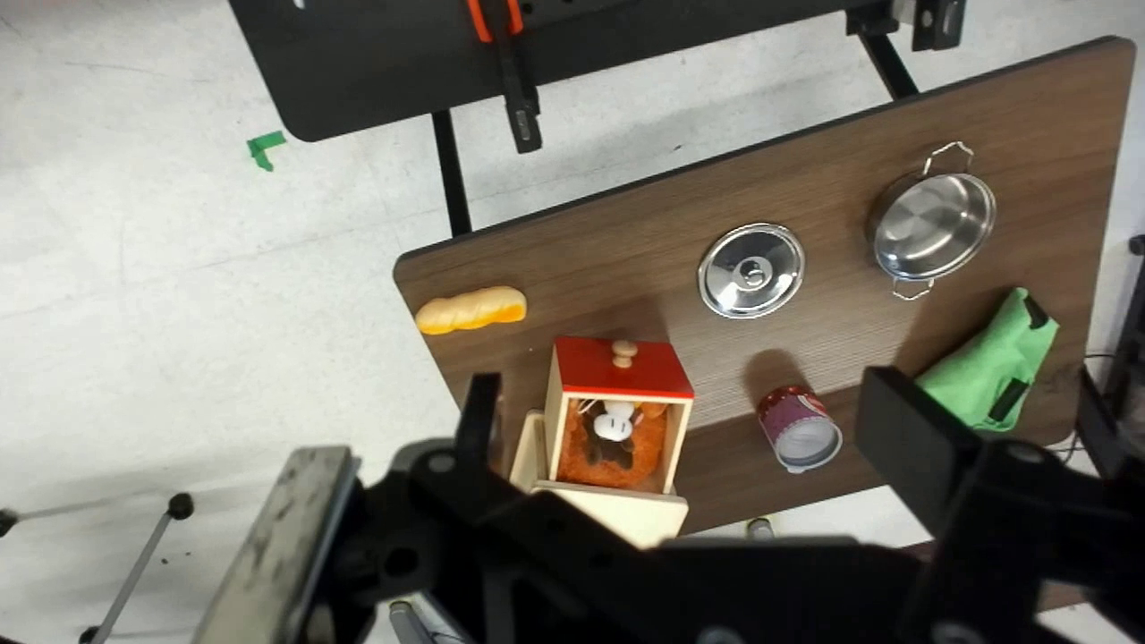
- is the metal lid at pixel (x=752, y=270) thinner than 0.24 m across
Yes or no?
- Yes
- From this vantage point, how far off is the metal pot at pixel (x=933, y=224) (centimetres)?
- 56.5 cm
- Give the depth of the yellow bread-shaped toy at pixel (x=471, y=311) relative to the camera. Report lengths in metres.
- 0.593 m
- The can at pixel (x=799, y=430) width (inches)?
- 2.4 in
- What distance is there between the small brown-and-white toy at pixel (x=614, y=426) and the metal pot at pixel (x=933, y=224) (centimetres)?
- 32.8 cm
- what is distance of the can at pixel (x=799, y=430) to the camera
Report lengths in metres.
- 0.619 m
